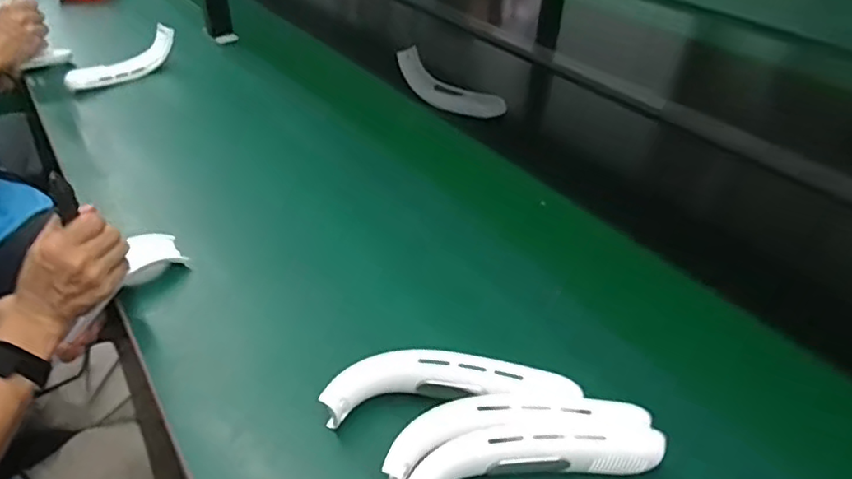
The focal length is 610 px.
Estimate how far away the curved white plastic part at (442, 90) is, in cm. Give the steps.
Edge pixels: (396, 53), (501, 116)
True span ≈ 19.4 cm
Span in the image = √((501 − 396)² + (116 − 53)²) = 122 px
Depth = focal length × true span / span in the image = 610 × 19.4 / 122 = 97.0 cm
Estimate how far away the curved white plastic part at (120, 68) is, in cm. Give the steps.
Edge pixels: (66, 87), (174, 30)
True span ≈ 21.6 cm
Span in the image = √((174 − 66)² + (87 − 30)²) = 122 px
Depth = focal length × true span / span in the image = 610 × 21.6 / 122 = 108.0 cm
